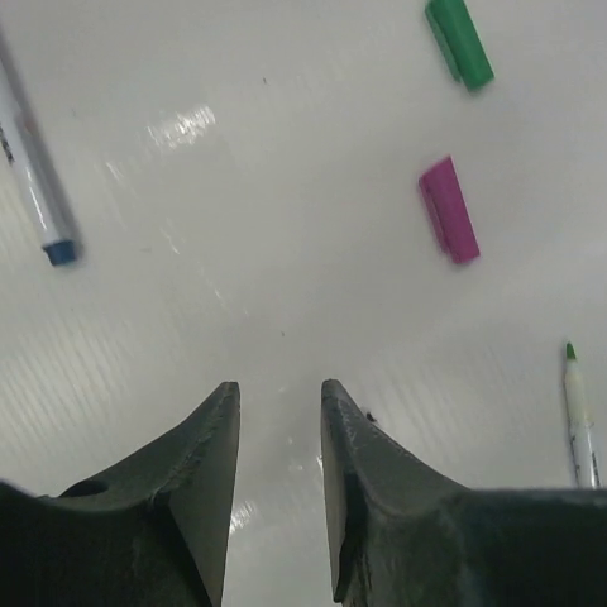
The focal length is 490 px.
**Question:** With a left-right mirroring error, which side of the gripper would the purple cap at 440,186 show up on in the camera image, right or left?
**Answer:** left

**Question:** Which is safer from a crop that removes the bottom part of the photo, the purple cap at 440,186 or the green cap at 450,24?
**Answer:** the green cap

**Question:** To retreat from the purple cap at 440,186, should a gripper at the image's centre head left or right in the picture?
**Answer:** left

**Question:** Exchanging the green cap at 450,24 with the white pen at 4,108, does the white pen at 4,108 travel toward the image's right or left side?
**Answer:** right

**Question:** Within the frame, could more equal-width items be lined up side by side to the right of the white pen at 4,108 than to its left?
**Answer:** yes

